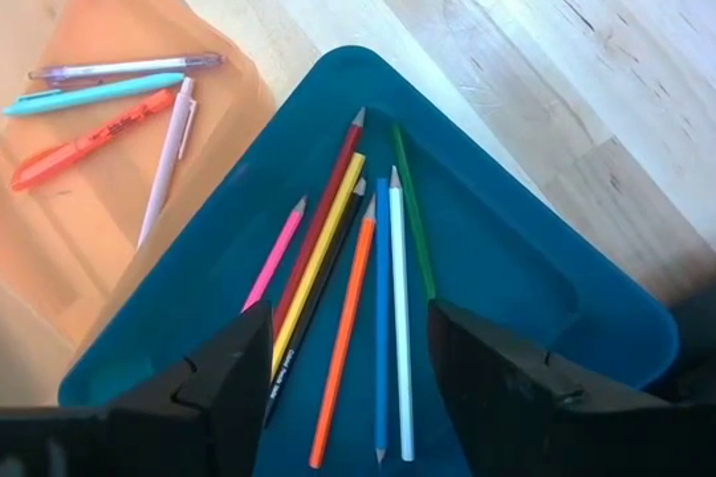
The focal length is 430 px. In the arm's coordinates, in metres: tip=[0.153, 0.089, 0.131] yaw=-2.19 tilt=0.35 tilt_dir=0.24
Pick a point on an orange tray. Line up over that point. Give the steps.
Orange tray: at (17, 252)
Going straight down, the gripper lands at: (392, 244)
Error right in the image ≈ -0.278 m
Error up in the image ≈ -0.019 m
Image right, in the arm's axes = (cos(yaw), sin(yaw)) = (cos(-2.19), sin(-2.19)) = (-0.580, -0.814)
Image up, in the arm's axes = (-sin(yaw), cos(yaw)) = (0.814, -0.580)
Move = error right × image right + error up × image up = -0.278 × (-0.580, -0.814) + (-0.019) × (0.814, -0.580) = (0.146, 0.237) m
Target = tip + move = (0.153, 0.089) + (0.146, 0.237) = (0.299, 0.326) m
Distance to move = √(0.146² + 0.237²) = 0.278 m
Lined up before moving (within 0.02 m)? 0.278 ≥ 0.02, so no
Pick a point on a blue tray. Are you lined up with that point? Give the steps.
Blue tray: at (546, 284)
Going straight down, the gripper lands at: (392, 244)
Error right in the image ≈ 0.082 m
Error up in the image ≈ -0.019 m
Image right, in the arm's axes = (cos(yaw), sin(yaw)) = (cos(-2.19), sin(-2.19)) = (-0.580, -0.814)
Image up, in the arm's axes = (-sin(yaw), cos(yaw)) = (0.814, -0.580)
Move = error right × image right + error up × image up = 0.082 × (-0.580, -0.814) + (-0.019) × (0.814, -0.580) = (-0.063, -0.056) m
Target = tip + move = (0.153, 0.089) + (-0.063, -0.056) = (0.090, 0.033) m
Distance to move = √((-0.063)² + (-0.056)²) = 0.084 m
Lined up (within 0.02 m)? 0.084 ≥ 0.02, so no
